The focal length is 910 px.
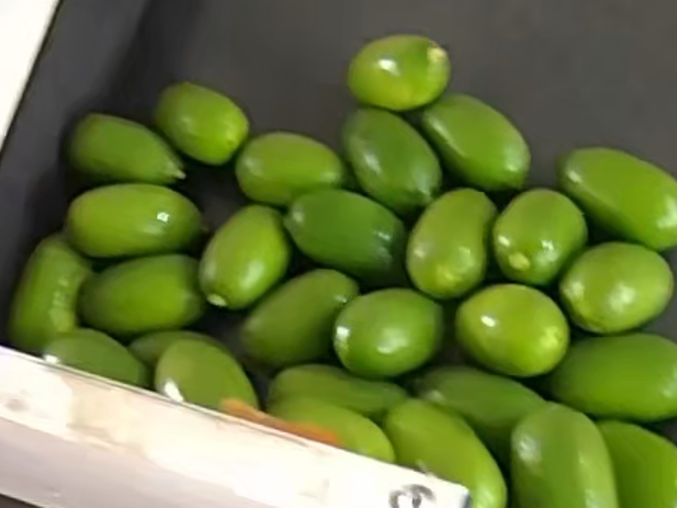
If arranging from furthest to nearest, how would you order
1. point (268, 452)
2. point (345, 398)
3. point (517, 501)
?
1. point (345, 398)
2. point (517, 501)
3. point (268, 452)

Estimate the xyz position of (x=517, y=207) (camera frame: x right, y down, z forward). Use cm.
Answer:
(8.8, -2.3, 44.7)

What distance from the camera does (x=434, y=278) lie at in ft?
1.40

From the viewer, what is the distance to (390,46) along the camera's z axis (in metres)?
0.48

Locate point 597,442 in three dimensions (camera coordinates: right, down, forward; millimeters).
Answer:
(107, 78, 373)

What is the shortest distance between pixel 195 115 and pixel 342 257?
0.388 feet

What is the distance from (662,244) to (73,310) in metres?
0.30

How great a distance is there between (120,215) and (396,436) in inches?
7.75

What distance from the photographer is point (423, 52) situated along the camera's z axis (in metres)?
0.47

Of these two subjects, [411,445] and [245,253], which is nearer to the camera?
[411,445]

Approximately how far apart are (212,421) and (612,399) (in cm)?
19.6

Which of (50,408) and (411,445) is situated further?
(411,445)

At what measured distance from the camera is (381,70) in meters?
0.48

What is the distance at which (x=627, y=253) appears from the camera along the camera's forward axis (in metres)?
0.43

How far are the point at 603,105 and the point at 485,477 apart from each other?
235mm

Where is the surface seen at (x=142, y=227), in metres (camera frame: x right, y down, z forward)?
(-0.104, -0.014, 0.488)

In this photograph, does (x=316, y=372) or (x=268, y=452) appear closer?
(x=268, y=452)

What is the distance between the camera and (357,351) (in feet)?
1.39

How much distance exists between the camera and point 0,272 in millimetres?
476

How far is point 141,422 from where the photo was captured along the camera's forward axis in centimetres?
31.5

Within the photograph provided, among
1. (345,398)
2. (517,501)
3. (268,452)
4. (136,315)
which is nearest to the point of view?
(268,452)

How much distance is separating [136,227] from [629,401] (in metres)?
0.26

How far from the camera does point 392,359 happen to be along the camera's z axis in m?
0.43
